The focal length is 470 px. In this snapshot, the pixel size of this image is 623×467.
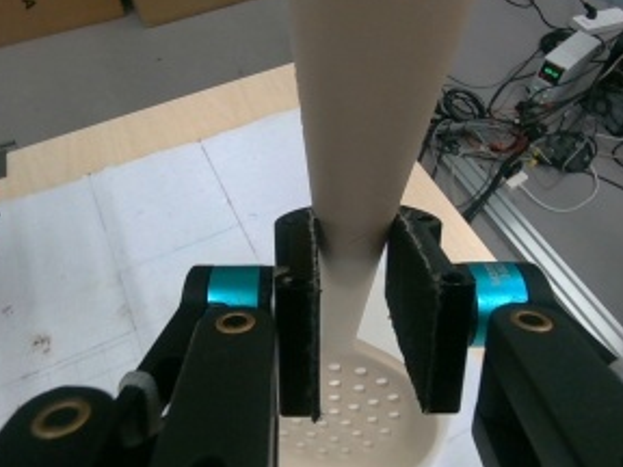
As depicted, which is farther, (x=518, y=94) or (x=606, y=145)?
(x=518, y=94)

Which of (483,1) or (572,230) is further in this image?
(483,1)

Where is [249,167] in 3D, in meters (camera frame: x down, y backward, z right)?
(-0.073, -0.519, -0.068)

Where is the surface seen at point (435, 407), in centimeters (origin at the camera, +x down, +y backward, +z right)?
(3.1, -8.3, 2.2)

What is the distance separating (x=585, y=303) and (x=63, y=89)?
1.666 metres

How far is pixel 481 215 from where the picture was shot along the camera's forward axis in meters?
1.303

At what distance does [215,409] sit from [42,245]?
48.9cm

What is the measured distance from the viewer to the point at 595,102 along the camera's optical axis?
4.711 ft

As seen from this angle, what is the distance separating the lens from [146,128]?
1.877ft

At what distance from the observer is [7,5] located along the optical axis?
1562 millimetres

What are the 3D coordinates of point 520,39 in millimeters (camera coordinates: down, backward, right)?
(-705, -1706, 759)

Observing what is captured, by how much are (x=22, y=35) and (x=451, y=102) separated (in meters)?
1.515

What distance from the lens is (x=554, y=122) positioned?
1425mm

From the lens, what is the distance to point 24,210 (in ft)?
1.601

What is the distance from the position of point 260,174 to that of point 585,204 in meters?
1.140

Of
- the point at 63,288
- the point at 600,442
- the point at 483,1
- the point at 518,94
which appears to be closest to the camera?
the point at 600,442

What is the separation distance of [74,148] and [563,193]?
1.262 m

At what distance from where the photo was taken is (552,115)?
143.7cm

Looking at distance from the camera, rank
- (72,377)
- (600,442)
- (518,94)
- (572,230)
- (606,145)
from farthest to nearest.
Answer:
(518,94)
(606,145)
(572,230)
(72,377)
(600,442)

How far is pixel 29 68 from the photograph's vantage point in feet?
5.255

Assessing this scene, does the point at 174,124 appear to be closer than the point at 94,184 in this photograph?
No

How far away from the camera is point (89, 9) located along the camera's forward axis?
5.520ft
